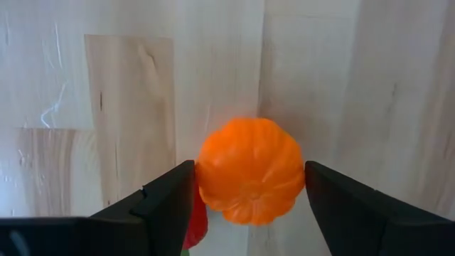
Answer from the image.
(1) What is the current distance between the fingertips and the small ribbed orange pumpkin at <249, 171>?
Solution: 1.2 centimeters
